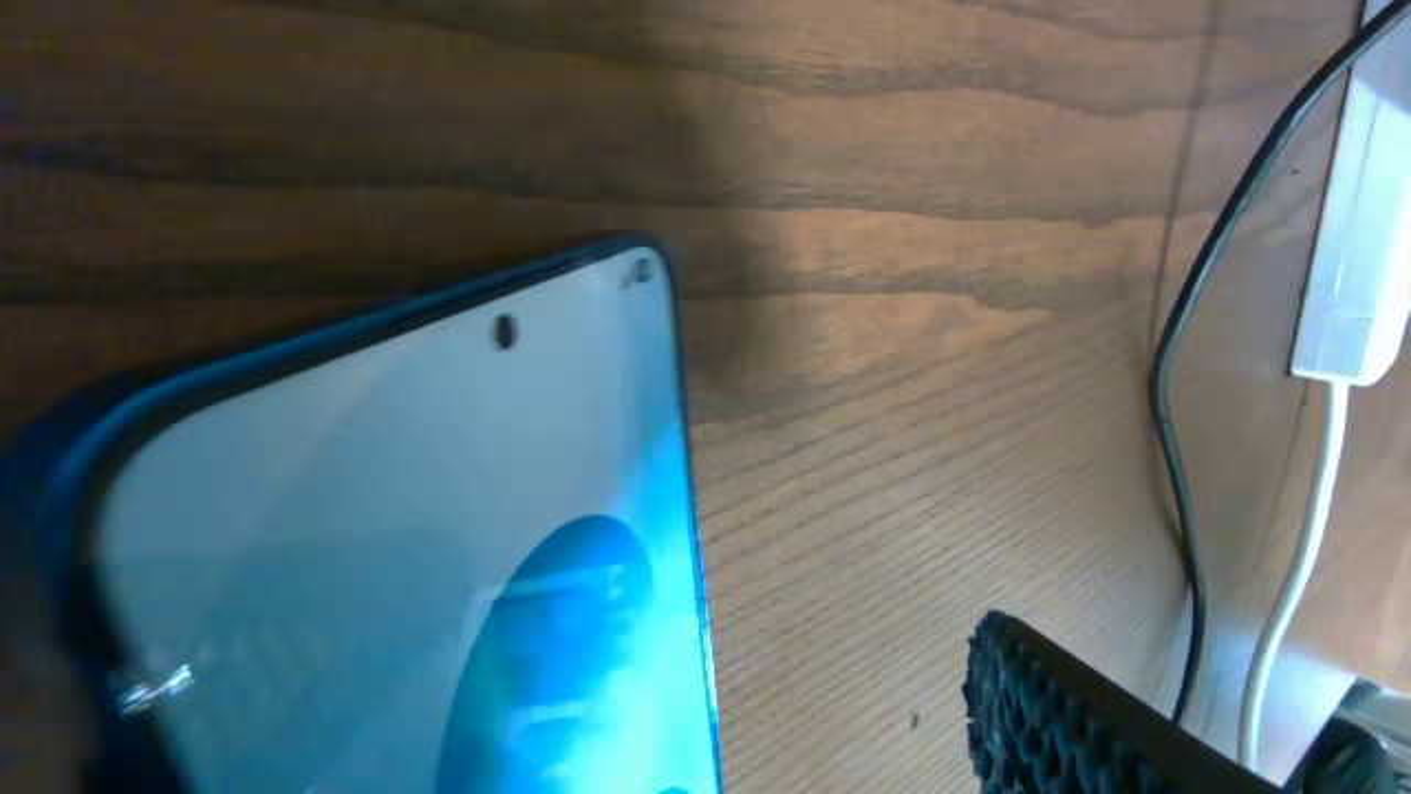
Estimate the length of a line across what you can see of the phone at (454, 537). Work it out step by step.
Physical span ~ 7.4 cm
Opposite edges: (49, 582), (693, 511)
Apparent span = sqrt((693 - 49)**2 + (582 - 511)**2) = 648 px
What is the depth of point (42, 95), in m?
0.063
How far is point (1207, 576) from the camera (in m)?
0.306
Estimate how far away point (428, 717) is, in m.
0.082
